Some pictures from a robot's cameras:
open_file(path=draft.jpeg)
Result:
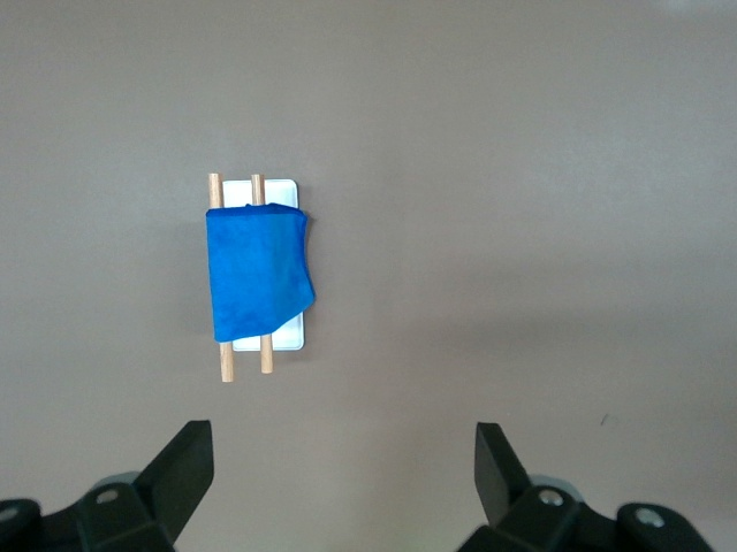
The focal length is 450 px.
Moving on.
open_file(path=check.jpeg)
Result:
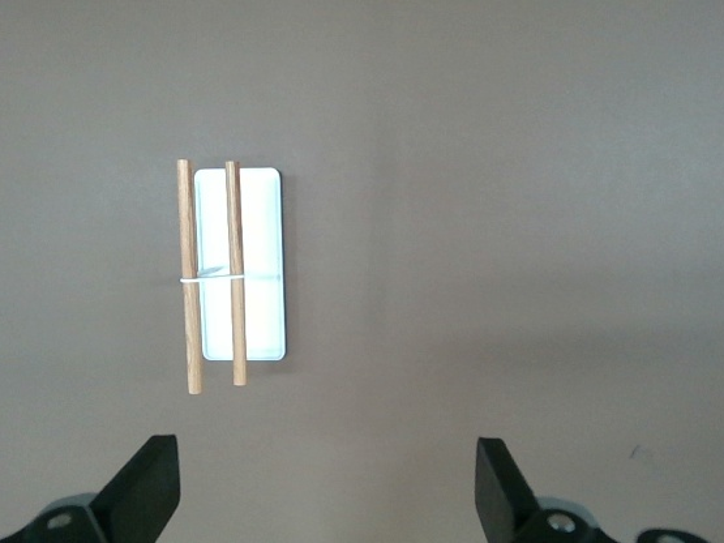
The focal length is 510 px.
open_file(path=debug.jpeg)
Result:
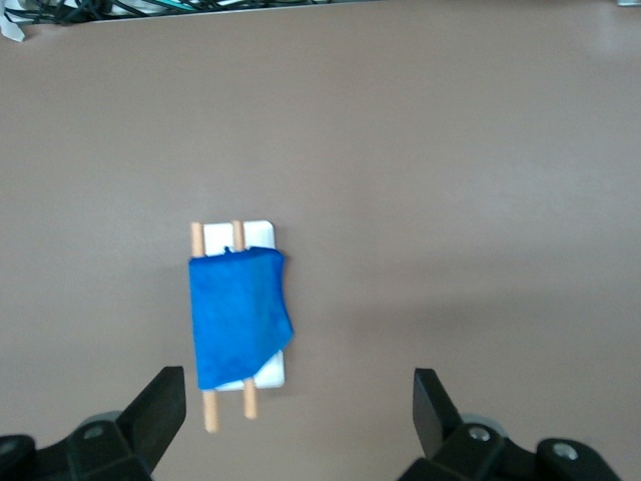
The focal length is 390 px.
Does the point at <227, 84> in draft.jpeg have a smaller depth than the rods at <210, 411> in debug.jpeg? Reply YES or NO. NO
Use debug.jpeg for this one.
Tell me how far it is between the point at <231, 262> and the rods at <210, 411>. 175 mm
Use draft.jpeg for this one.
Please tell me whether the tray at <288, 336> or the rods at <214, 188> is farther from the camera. the tray
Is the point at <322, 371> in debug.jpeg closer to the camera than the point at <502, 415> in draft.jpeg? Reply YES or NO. YES
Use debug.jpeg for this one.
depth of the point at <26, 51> 565 mm
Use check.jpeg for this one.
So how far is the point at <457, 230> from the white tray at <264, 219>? 239 mm
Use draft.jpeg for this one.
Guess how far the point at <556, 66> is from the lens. 605 mm
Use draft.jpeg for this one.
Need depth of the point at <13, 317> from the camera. 640 mm
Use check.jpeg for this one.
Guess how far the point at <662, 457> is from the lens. 642 mm
